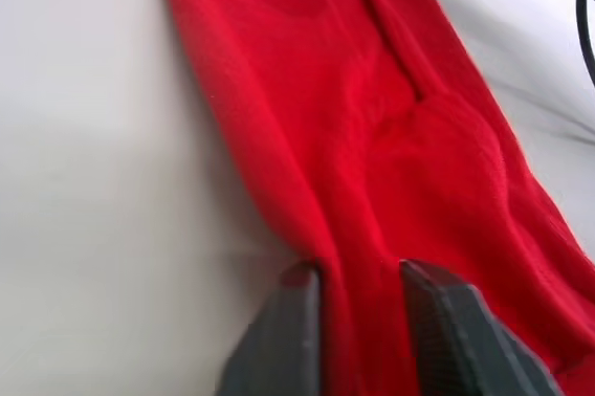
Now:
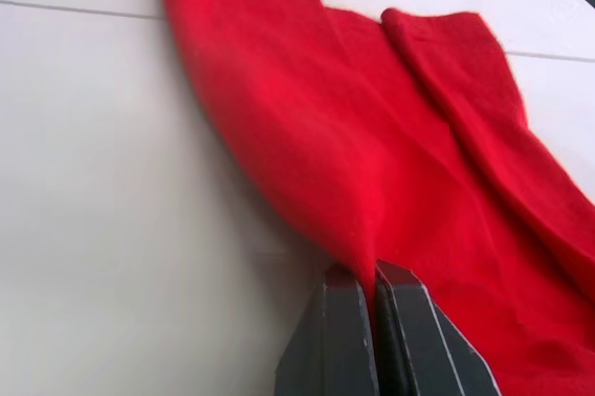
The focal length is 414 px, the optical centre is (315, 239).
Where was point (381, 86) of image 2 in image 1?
out of view
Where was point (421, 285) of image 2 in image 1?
on the gripper
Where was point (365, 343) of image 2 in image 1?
on the gripper
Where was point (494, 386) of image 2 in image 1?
on the gripper
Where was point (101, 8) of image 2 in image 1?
out of view
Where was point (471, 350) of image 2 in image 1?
on the gripper
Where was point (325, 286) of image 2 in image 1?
on the gripper
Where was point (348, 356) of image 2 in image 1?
on the gripper
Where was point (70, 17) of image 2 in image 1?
out of view
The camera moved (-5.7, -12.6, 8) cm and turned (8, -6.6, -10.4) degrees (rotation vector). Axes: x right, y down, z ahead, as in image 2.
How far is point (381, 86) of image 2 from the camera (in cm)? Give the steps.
Same point in image 1: out of view, so can't triangulate
Depth: about 17.6 cm
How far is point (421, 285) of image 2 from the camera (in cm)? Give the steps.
Same point in image 1: it moves with the camera, so can't triangulate
Depth: about 7.4 cm
